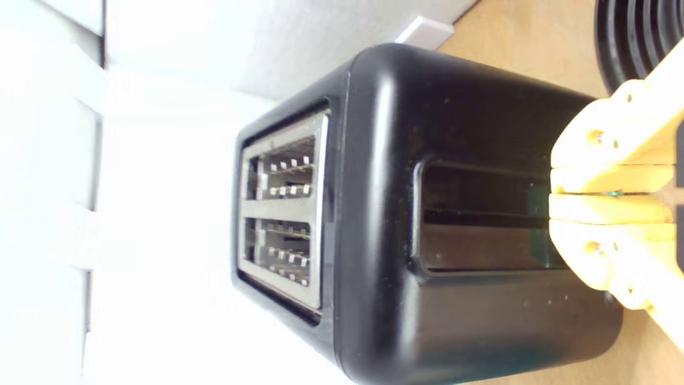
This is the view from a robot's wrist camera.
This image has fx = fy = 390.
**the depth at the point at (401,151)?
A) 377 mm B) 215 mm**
B

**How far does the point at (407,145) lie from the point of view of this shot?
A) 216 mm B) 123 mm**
A

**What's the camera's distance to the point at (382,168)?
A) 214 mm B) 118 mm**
A

